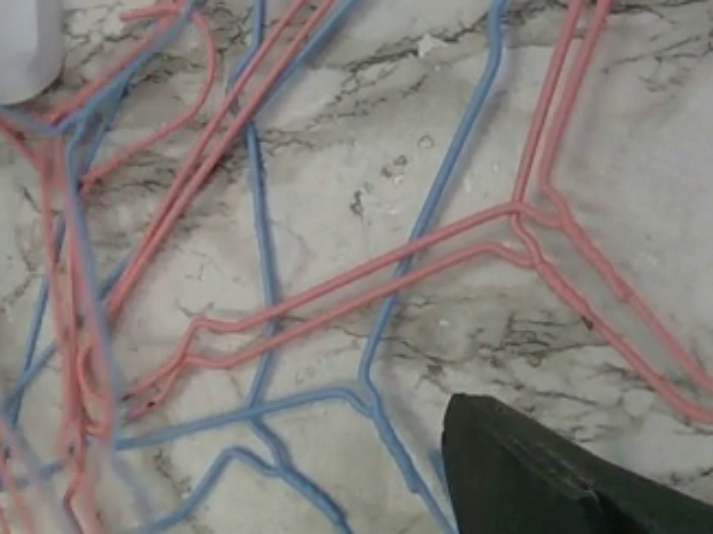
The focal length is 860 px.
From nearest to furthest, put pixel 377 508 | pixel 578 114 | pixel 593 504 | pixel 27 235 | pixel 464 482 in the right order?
pixel 593 504 → pixel 464 482 → pixel 578 114 → pixel 377 508 → pixel 27 235

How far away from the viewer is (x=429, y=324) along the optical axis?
33.8 centimetres

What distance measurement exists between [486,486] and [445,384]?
0.208 metres

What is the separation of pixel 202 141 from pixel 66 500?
18.9 centimetres

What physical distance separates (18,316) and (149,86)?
0.136 meters

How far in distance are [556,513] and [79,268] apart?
341mm

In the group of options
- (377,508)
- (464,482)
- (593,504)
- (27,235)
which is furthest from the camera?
(27,235)

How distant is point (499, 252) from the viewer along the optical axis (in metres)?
0.327

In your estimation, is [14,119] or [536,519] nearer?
[536,519]

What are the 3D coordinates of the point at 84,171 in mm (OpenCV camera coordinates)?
(-131, -46, 403)

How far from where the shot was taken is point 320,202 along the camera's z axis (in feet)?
1.168

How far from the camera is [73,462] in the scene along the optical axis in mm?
405

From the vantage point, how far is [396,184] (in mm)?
344

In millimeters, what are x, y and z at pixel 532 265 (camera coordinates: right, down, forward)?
(62, 0, 323)

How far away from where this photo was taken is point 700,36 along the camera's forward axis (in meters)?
0.304

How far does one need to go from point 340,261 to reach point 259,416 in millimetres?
76

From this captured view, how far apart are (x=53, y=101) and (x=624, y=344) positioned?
287mm

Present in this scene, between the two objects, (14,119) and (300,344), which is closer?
(300,344)

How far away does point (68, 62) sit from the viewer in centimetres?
40.9

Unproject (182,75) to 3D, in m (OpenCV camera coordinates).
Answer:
(-0.078, -0.086, 0.383)

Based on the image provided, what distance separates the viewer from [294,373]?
360 millimetres

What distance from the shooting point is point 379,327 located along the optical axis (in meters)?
0.342

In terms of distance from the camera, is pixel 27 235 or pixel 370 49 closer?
pixel 370 49
